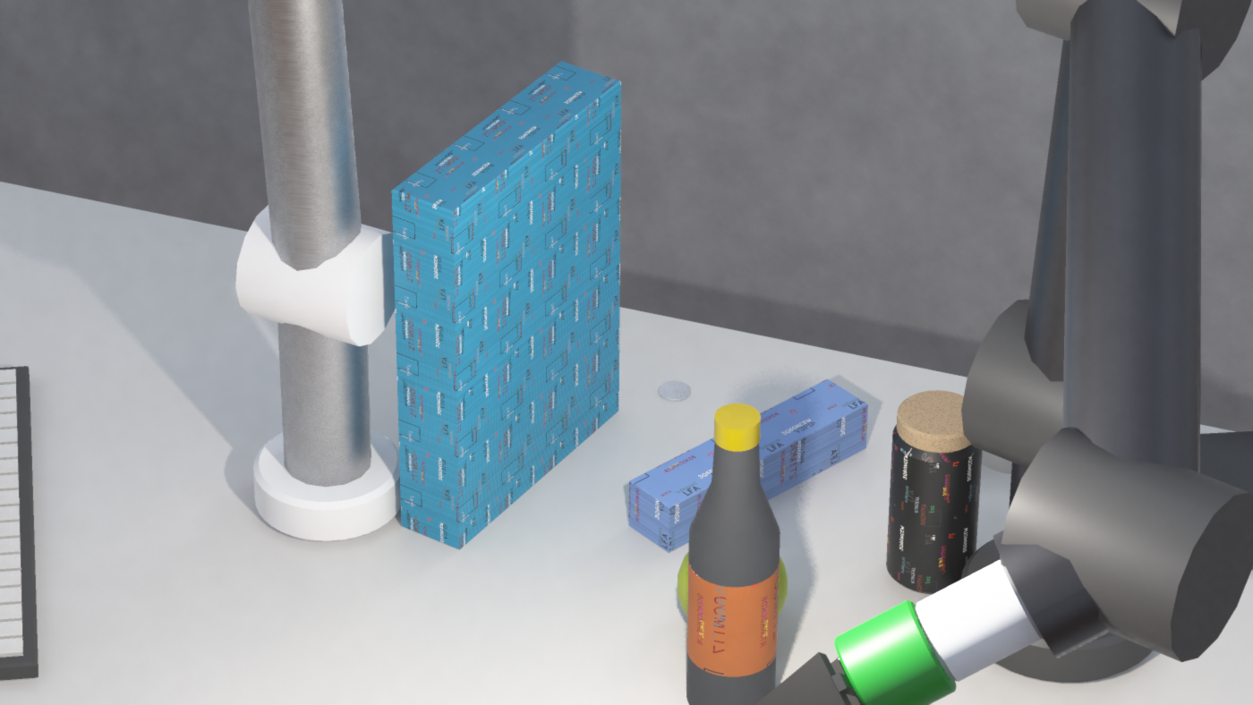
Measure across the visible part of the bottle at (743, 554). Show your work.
Real size ≈ 5.9 cm
Opposite edges: (689, 553), (779, 555)
Size in pixels = √((779 - 689)² + (555 - 553)²) = 90 px
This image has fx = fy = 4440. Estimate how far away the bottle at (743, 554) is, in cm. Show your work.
Distance from the camera = focal length · real size / size in pixels = 4440 · 5.9 / 90 = 291.1 cm
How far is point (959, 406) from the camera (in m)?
3.044
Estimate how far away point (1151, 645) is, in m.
2.605
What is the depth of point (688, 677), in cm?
298.2
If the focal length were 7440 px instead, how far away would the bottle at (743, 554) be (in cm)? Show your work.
Distance from the camera = focal length · real size / size in pixels = 7440 · 5.9 / 90 = 487.7 cm
